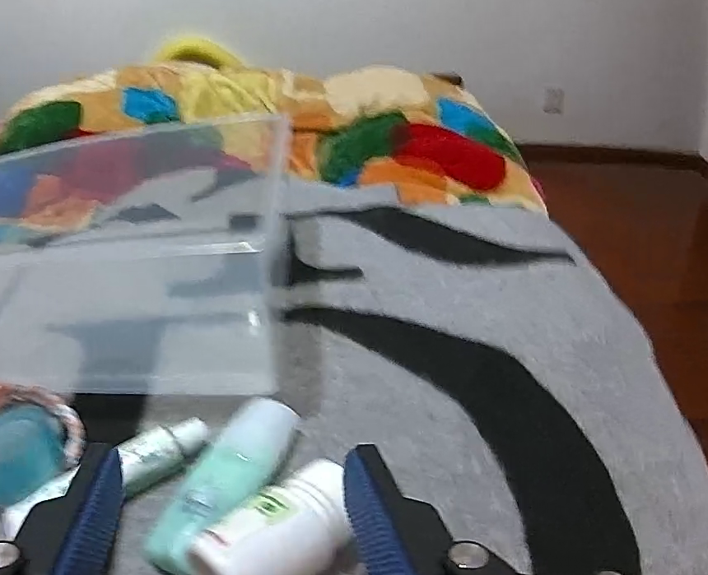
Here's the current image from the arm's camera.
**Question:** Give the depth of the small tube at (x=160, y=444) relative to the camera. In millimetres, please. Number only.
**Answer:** 159

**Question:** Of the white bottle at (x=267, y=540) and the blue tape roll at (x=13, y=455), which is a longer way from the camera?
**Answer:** blue tape roll

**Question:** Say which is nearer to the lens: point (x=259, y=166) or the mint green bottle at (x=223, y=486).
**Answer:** mint green bottle at (x=223, y=486)

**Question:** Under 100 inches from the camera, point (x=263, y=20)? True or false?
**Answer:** true

